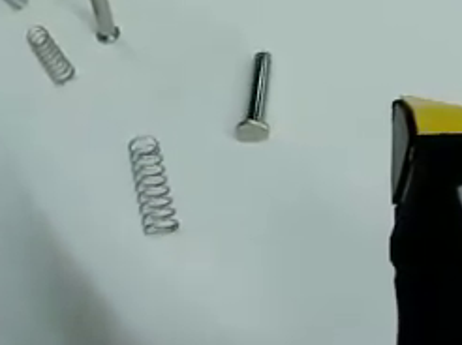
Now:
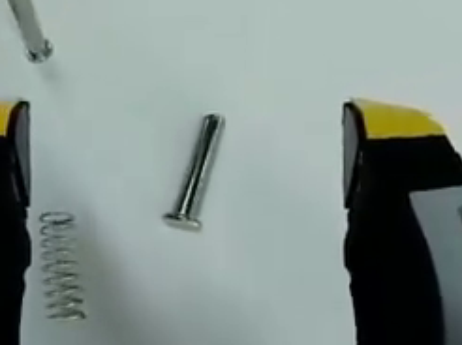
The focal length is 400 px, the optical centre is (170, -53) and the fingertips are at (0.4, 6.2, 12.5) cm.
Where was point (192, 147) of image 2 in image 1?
[251, 76]
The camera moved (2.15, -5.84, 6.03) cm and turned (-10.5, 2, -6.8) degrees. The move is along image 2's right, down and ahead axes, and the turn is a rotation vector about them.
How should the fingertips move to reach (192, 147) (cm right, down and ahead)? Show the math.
Same point in image 1: (251, 76)
Lens distortion: too large to triangulate
Estimated depth ≈ 17.9 cm
Right of the camera ≈ 1.1 cm
Down from the camera ≈ 9.9 cm
Offset = (right, down, depth) - fingertips = (1.1, 9.9, 17.9) - (0.4, 6.2, 12.5) = (0.7, 3.7, 5.4) cm
Would closing now pinch that exact spot? no
